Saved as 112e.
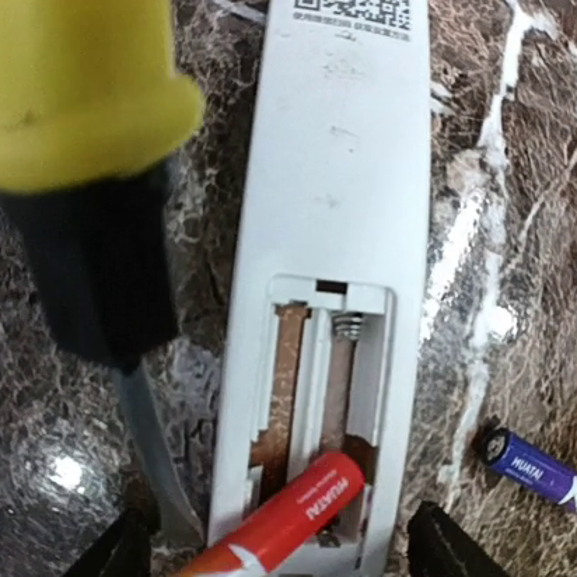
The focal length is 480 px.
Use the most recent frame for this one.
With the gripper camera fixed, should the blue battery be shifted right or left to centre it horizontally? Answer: left
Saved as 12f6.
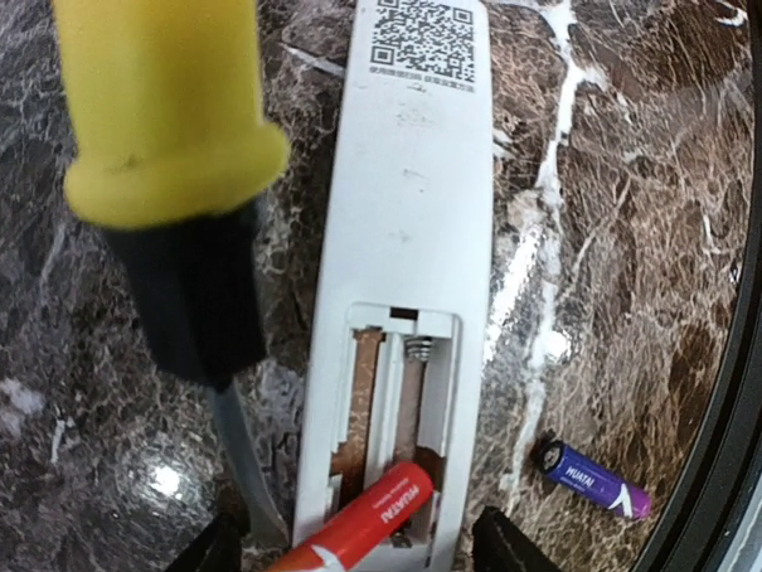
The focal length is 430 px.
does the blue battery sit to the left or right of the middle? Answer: right
